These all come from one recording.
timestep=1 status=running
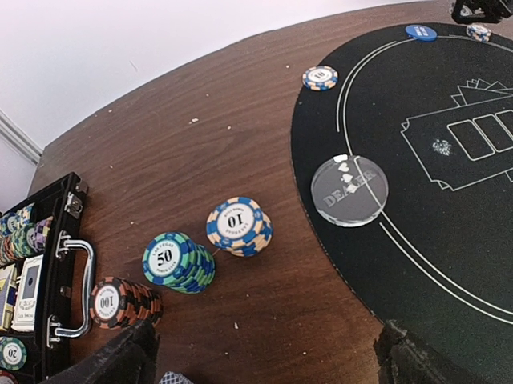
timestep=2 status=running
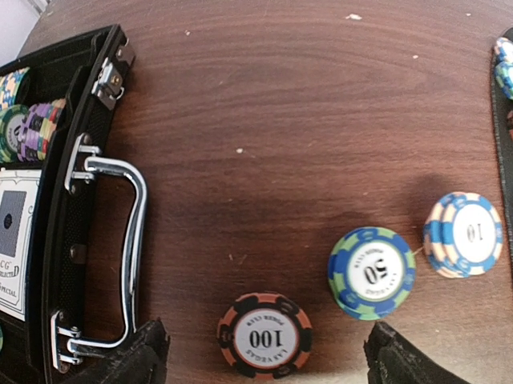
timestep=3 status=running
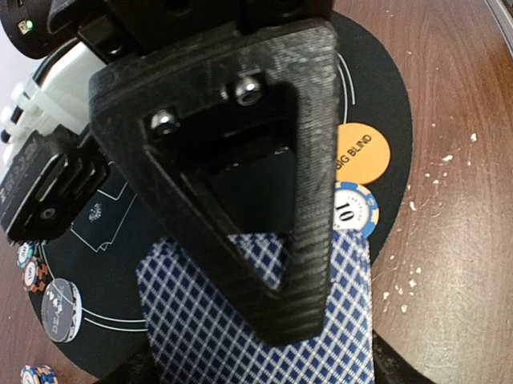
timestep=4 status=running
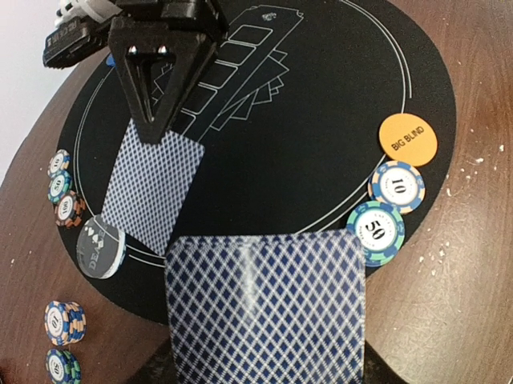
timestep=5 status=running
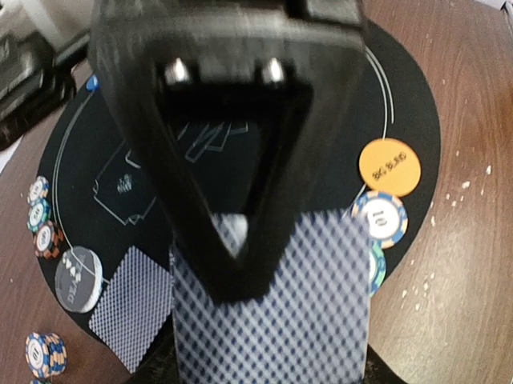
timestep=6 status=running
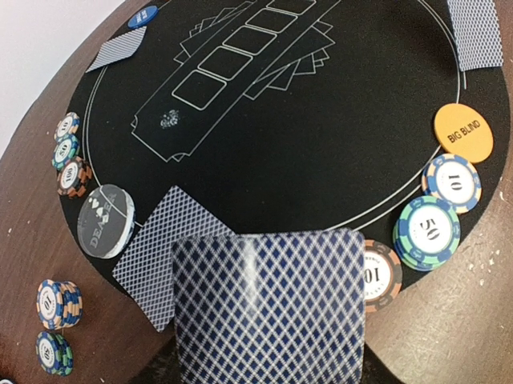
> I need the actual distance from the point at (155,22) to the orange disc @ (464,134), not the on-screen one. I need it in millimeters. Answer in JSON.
{"estimate_mm": 365}
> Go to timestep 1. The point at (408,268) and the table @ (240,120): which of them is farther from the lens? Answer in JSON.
{"estimate": "table @ (240,120)"}
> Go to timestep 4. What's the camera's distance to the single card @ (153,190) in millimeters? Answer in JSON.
{"estimate_mm": 164}
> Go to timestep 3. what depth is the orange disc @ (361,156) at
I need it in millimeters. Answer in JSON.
{"estimate_mm": 166}
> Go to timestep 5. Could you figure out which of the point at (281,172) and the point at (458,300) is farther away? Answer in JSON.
{"estimate": "point at (458,300)"}
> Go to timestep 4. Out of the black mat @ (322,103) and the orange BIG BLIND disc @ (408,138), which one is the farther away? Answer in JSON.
{"estimate": "black mat"}
